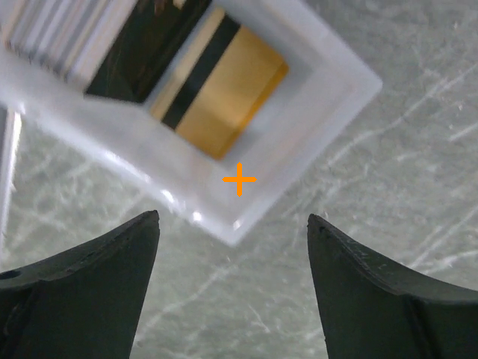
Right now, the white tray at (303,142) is 0.060 metres from the gripper tips.
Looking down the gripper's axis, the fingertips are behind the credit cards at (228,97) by 0.104 metres.
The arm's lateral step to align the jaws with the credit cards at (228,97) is 0.006 metres left.
